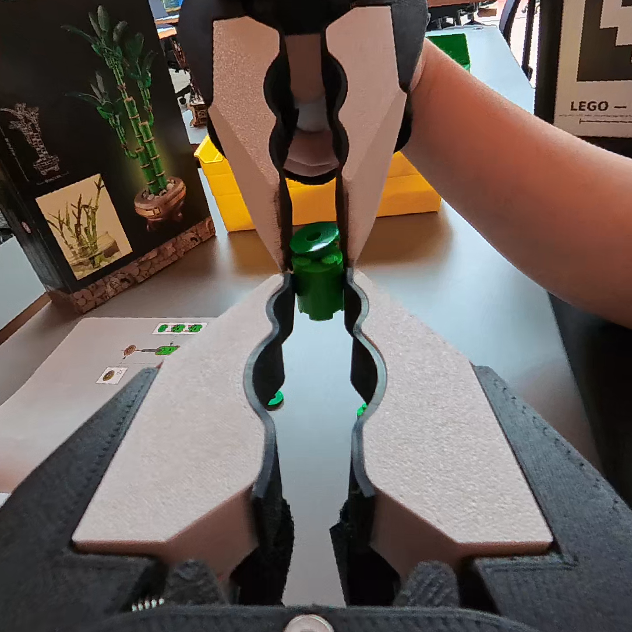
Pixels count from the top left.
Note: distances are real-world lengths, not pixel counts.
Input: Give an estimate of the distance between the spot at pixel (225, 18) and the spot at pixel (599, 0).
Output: around 21.5 in
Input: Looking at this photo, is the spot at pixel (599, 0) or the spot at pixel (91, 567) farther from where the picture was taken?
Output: the spot at pixel (599, 0)
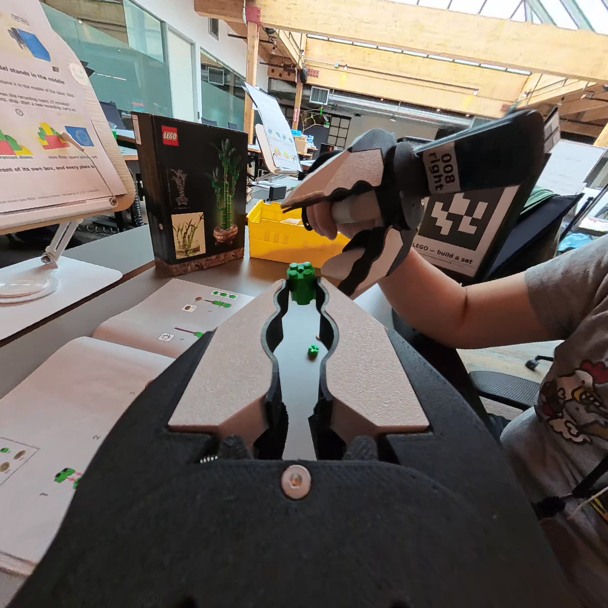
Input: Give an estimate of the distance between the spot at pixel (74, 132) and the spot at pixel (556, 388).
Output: around 29.1 in
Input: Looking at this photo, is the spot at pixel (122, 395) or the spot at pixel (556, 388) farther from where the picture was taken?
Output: the spot at pixel (556, 388)
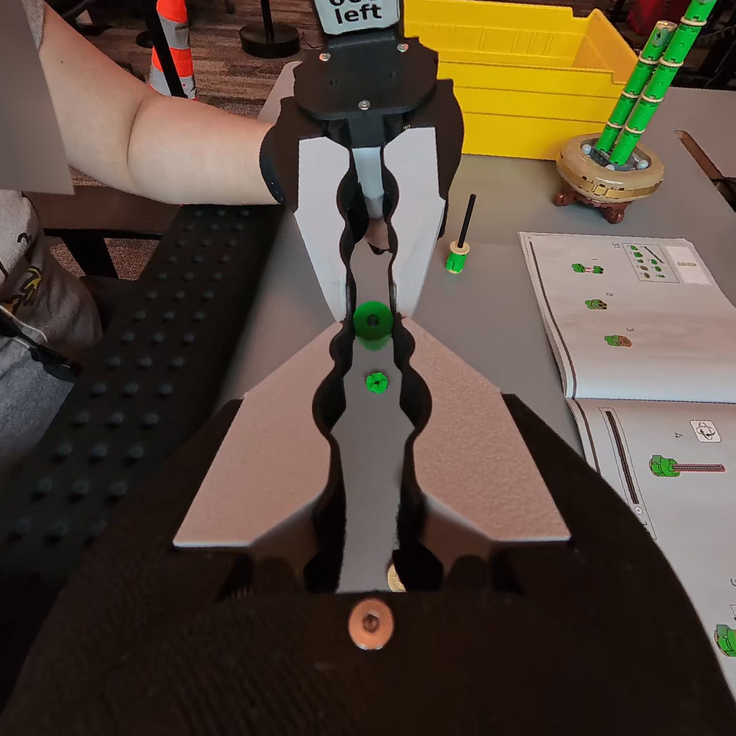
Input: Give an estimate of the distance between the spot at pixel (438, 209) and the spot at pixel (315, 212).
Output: around 2.2 in
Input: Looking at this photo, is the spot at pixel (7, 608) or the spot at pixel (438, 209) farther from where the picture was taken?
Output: the spot at pixel (7, 608)
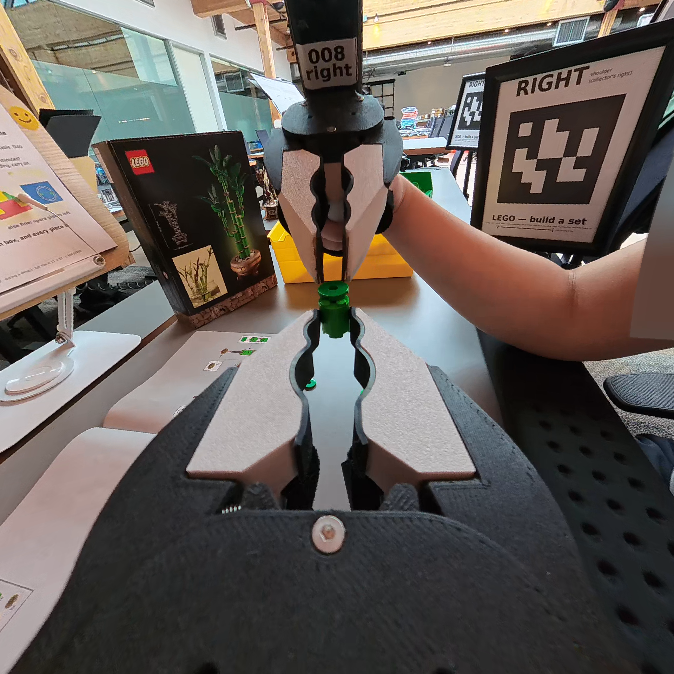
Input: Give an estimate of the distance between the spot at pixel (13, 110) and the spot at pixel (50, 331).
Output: around 70.9 in
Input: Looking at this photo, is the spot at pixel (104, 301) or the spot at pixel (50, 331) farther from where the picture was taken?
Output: the spot at pixel (104, 301)
